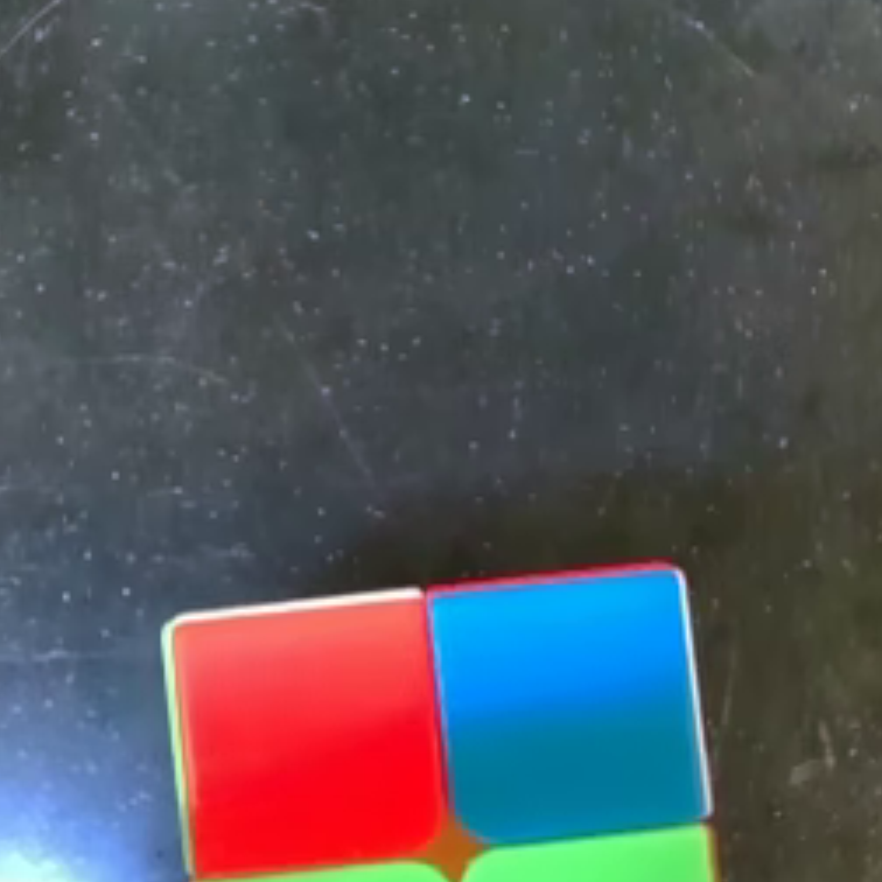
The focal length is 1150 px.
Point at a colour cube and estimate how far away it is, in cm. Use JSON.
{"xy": [442, 778], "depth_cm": 10.9}
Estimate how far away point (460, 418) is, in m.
0.160
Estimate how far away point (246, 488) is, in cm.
15.9
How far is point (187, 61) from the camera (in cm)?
16.1
